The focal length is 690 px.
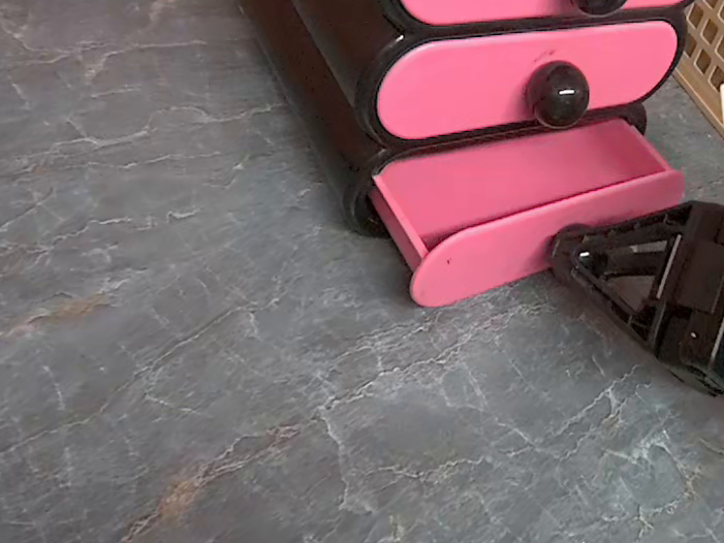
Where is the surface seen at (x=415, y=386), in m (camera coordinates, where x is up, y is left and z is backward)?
(-0.050, -0.028, -0.332)

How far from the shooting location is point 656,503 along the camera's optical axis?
0.30 metres

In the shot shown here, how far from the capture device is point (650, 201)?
14.45 inches

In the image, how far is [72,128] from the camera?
415mm

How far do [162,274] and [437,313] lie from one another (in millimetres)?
132

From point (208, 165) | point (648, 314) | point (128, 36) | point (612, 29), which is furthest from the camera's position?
point (128, 36)

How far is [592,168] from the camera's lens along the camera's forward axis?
0.40 meters

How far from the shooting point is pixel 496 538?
0.952 feet

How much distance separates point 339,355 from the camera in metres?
0.34

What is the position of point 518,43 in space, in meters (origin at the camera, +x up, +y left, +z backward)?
(0.097, -0.072, -0.306)

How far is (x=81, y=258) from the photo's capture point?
36.2 centimetres

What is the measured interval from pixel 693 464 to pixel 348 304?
0.18 meters

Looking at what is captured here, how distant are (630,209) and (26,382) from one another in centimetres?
29.0

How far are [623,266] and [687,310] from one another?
0.189 ft

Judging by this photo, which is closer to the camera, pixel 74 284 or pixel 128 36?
pixel 74 284

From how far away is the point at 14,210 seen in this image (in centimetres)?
37.6

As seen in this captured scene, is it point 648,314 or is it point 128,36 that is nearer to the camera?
point 648,314

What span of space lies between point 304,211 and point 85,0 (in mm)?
219

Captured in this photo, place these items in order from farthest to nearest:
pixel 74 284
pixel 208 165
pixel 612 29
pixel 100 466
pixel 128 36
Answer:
pixel 128 36 > pixel 208 165 > pixel 74 284 > pixel 612 29 > pixel 100 466

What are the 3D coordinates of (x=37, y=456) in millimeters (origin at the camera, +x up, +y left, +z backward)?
(-65, 118, -301)

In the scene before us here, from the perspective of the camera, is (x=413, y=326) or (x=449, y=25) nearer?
(x=449, y=25)

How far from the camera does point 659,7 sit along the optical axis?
1.075 ft

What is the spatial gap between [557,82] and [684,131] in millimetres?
221
